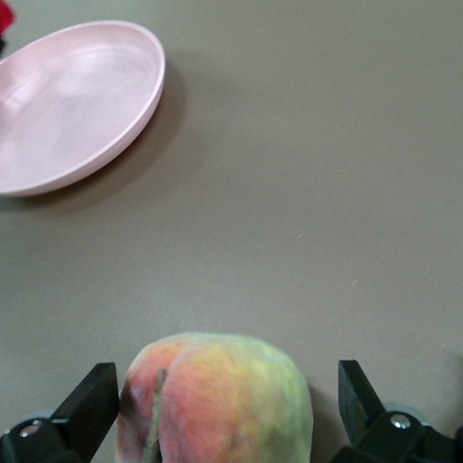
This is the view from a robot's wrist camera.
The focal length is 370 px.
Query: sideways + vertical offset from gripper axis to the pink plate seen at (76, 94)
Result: Adjust 15.0 cm to the left and 16.5 cm up.
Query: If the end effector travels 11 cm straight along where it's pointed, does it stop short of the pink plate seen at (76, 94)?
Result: Yes.
